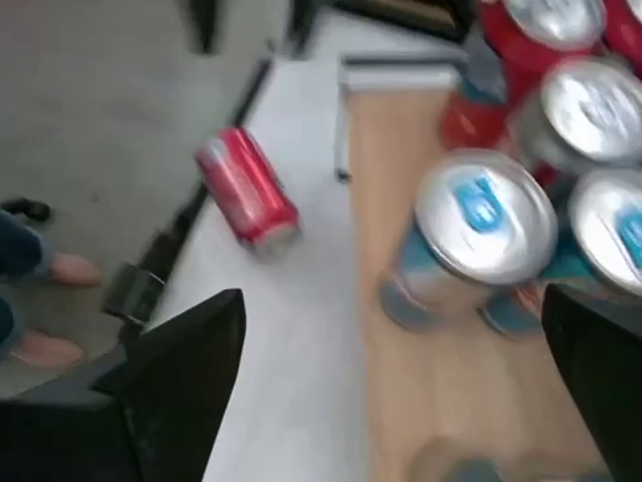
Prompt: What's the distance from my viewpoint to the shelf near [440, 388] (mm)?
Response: 266 millimetres.

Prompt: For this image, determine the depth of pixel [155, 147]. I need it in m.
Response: 1.441 metres.

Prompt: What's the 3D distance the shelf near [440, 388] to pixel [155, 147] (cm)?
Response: 138.1 centimetres.

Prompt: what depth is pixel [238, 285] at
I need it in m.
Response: 0.442 metres.

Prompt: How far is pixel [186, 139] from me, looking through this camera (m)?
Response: 1.448 metres.

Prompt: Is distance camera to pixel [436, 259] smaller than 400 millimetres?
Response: Yes.

